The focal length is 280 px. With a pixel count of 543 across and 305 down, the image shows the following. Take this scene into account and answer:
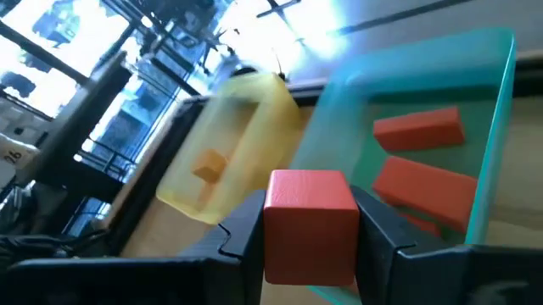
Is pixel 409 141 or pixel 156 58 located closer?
pixel 409 141

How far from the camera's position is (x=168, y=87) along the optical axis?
3.01 meters

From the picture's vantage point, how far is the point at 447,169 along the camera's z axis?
207mm

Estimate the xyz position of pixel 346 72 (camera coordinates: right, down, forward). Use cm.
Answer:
(6.5, -7.6, 25.6)

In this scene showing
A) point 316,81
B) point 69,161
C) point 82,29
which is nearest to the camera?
point 316,81

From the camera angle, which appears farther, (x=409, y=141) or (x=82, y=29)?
(x=82, y=29)

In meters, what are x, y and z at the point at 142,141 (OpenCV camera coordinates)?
(-1.496, -0.132, 3.066)

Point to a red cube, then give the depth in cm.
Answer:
(311,222), 8.4 cm

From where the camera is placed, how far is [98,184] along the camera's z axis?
31.64 inches

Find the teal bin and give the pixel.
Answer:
[488,127]

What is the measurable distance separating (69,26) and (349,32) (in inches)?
98.09

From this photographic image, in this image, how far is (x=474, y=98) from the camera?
0.716ft

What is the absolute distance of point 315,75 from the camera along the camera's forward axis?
1.95 m

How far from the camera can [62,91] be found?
7.797ft

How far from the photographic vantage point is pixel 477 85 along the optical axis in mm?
210

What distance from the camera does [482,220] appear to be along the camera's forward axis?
5.71 inches

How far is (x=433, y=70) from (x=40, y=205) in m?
0.97

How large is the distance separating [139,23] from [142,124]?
3.392ft

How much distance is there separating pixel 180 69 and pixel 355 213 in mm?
3283
